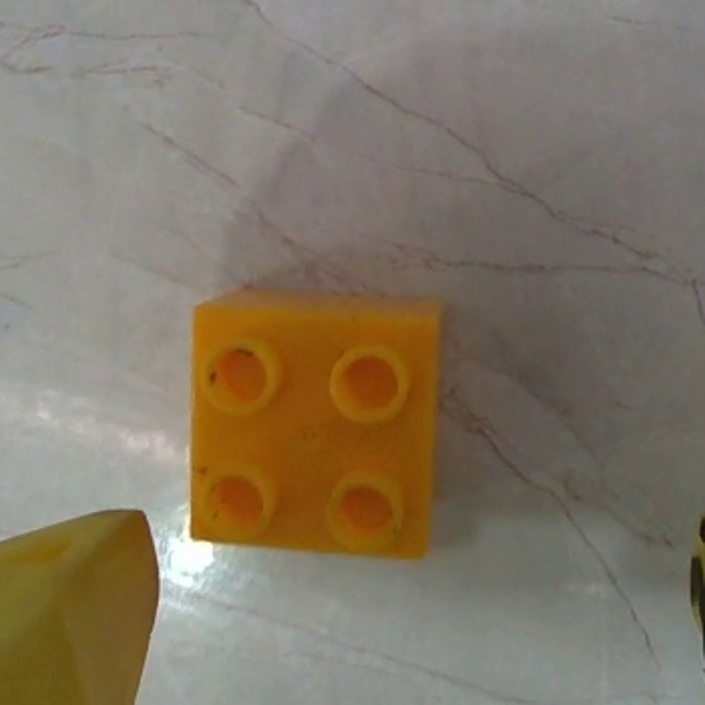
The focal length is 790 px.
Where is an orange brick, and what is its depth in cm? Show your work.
Location: (314, 384)
Opposite edges: (193, 416), (434, 430)
Size in pixels = sqrt((434 - 193)^2 + (430 - 416)^2) = 241 px
Physical size ≈ 3.1 cm
Distance from the camera = focal length * physical size / size in pixels = 790 * 3.1 / 241 = 10.2 cm
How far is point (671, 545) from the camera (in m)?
0.116
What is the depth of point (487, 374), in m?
0.116
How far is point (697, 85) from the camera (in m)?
0.110
